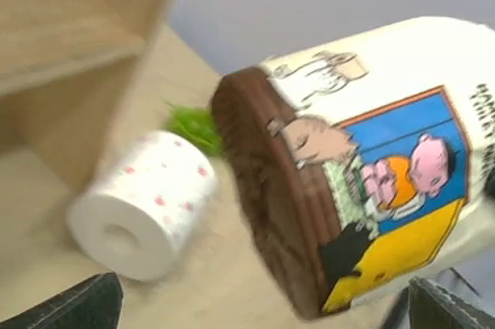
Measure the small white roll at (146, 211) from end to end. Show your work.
Real size ~ 15.3 cm
Opposite edges: (97, 261), (204, 154)
Size in the image = sqrt((204 - 97)**2 + (261 - 154)**2) = 151 px
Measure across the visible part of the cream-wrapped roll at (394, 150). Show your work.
Real size ~ 10.7 cm
Opposite edges: (354, 36), (437, 272)
Size in the image = sqrt((437 - 354)**2 + (272 - 36)**2) = 250 px
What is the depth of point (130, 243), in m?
0.489
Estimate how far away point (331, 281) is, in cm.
19.6
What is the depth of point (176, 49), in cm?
82.8
